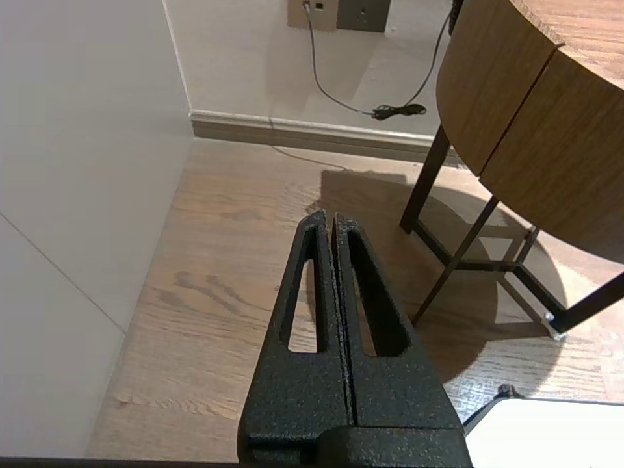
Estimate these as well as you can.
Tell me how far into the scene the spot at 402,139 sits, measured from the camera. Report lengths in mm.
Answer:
967mm
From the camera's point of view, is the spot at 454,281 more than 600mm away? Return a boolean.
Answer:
true
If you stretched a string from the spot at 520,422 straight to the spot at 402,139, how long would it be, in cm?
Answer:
65cm
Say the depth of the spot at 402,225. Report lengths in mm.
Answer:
902mm
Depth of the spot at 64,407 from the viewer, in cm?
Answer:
58cm
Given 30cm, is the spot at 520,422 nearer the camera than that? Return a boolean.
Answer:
false
